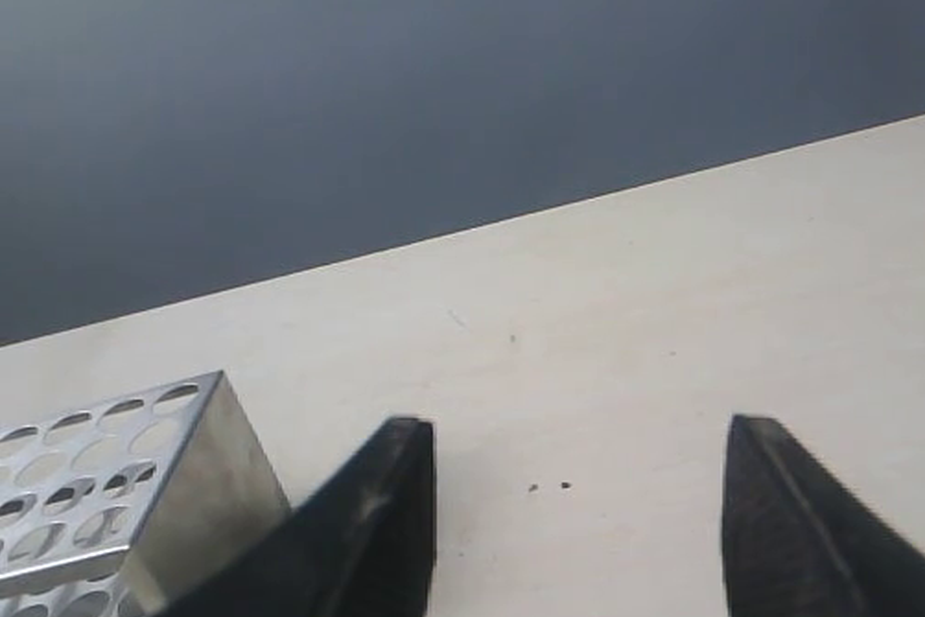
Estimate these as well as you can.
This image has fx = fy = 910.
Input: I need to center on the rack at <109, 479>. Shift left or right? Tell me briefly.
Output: Left, no doubt.
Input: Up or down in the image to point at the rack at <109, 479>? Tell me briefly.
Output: Down.
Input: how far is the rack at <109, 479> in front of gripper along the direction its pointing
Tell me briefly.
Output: 20.8 centimeters.
